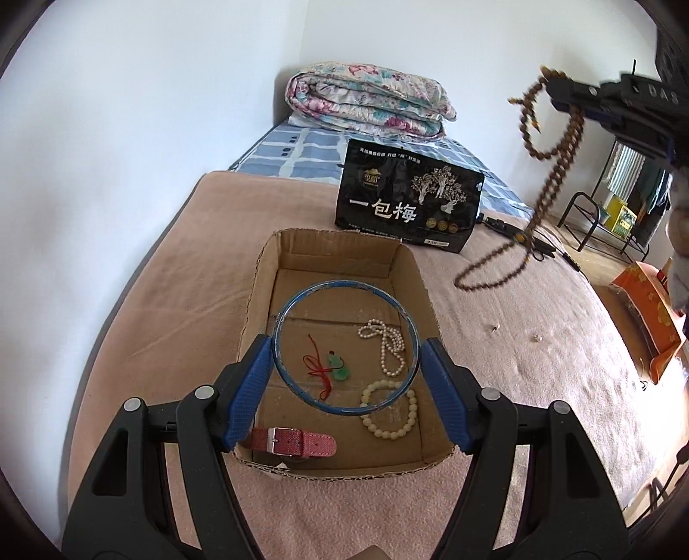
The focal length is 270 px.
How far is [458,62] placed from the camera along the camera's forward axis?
1.12m

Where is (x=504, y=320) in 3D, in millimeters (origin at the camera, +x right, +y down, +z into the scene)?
(243, 75, 348)

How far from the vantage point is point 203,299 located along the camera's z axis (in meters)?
0.29

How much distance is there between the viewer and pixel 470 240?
19.67 inches

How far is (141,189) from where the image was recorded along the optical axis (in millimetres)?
291

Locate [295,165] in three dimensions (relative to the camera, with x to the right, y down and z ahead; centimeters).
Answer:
(-13.3, -28.3, 66.2)

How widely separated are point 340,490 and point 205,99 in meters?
0.64

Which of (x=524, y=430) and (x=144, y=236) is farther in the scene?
(x=144, y=236)

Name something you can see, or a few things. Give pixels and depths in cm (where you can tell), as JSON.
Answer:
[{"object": "folded quilt", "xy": [366, 99], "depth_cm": 94.6}, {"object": "bed", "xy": [172, 302], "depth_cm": 27.7}, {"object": "blue bangle", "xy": [345, 290]}, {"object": "cardboard box", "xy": [414, 276], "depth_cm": 30.3}]

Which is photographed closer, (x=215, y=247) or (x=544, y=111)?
(x=215, y=247)

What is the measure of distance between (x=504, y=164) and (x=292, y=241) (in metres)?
1.89

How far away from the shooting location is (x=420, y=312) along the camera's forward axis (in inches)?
10.83

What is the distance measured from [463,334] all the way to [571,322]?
0.927 feet

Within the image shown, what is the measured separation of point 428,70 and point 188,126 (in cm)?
144.8

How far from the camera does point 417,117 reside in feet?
3.30

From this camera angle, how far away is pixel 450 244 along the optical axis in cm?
44.0

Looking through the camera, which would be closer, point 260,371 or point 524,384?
point 260,371

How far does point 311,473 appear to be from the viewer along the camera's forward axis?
0.574ft
